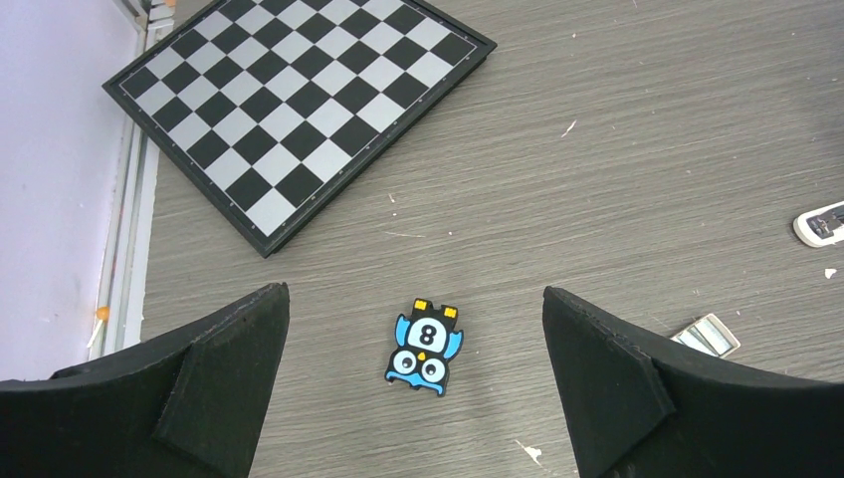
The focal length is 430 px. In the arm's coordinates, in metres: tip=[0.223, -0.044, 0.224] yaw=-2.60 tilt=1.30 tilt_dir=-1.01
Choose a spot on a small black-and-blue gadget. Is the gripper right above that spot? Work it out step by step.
Small black-and-blue gadget: pixel (423, 349)
Going straight down, the gripper lands at: (443, 370)
Gap right in the image ≈ -0.015 m
Gap up in the image ≈ 0.015 m
Image right, in the arm's axes = (cos(yaw), sin(yaw)) = (cos(-2.60), sin(-2.60)) = (-0.857, -0.516)
Image up, in the arm's axes = (-sin(yaw), cos(yaw)) = (0.516, -0.857)
Move = gap right * image right + gap up * image up = -0.015 * (-0.857, -0.516) + 0.015 * (0.516, -0.857) = (0.021, -0.005) m
Goal = tip + move = (0.223, -0.044) + (0.021, -0.005) = (0.244, -0.049) m
Length of the move = sqrt(0.021^2 + (-0.005)^2) = 0.022 m
Lined up (within 0.02 m)? 0.022 >= 0.02, so no
